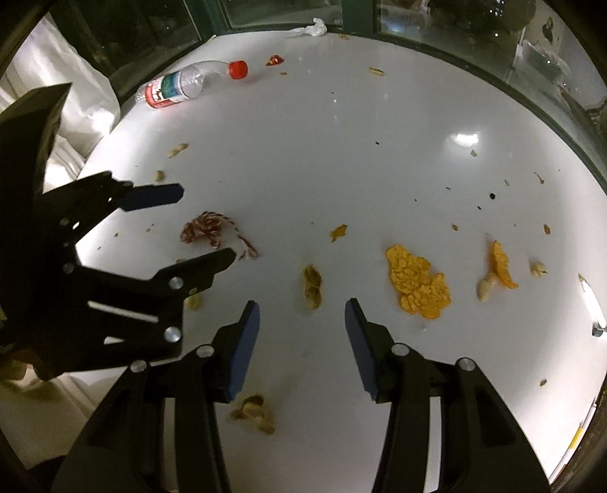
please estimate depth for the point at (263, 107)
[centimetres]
27
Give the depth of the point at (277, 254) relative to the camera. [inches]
7
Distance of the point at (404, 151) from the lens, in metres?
0.21
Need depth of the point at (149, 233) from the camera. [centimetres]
21
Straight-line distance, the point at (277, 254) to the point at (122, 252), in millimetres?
184
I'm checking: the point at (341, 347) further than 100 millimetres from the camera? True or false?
True
